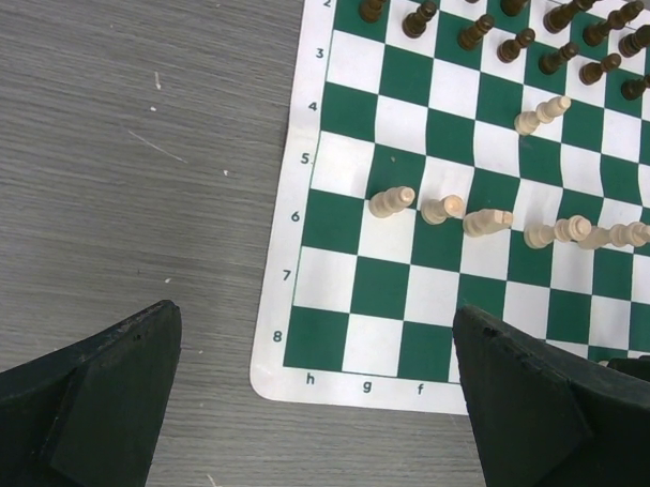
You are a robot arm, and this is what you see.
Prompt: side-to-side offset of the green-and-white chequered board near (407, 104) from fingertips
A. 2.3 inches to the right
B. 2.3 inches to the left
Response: A. 2.3 inches to the right

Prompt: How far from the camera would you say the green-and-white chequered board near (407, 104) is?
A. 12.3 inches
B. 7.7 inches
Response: A. 12.3 inches

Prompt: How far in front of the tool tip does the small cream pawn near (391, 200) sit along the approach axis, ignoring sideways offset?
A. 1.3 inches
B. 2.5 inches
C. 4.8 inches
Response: C. 4.8 inches

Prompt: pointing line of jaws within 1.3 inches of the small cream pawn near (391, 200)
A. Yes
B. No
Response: B. No

